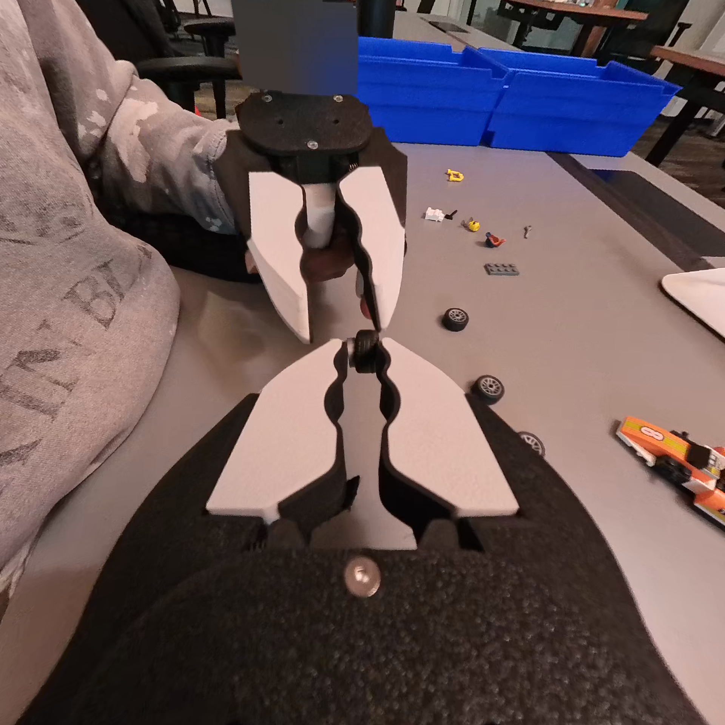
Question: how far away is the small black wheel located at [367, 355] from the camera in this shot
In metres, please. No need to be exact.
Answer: Measured from the camera, the small black wheel located at [367, 355] is 0.14 m away.

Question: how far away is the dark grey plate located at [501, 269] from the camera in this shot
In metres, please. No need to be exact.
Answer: Measured from the camera, the dark grey plate located at [501, 269] is 0.32 m away.

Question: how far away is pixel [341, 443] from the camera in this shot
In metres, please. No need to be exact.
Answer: Measured from the camera, pixel [341, 443] is 0.08 m away.

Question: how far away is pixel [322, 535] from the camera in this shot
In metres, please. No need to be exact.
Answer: Measured from the camera, pixel [322, 535] is 0.16 m away.

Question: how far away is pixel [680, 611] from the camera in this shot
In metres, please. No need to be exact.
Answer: Measured from the camera, pixel [680, 611] is 0.15 m away.

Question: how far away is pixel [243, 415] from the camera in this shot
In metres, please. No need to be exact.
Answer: Measured from the camera, pixel [243, 415] is 0.09 m away.

